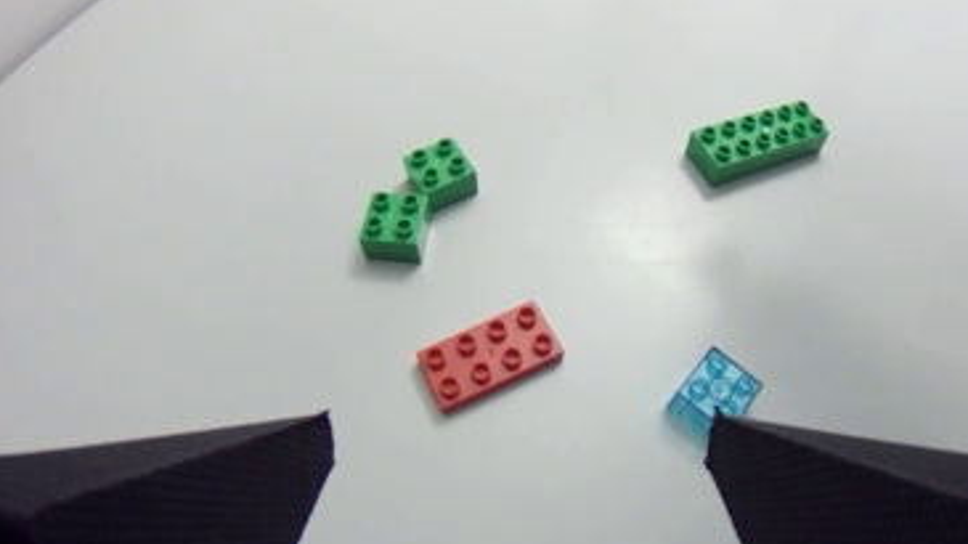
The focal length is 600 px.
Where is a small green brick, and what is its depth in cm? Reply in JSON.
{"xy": [441, 171], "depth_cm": 32.4}
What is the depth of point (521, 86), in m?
0.39
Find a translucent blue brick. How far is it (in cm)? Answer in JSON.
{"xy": [722, 386], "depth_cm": 25.8}
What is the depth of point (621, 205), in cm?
33.5
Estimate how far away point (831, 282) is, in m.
0.31
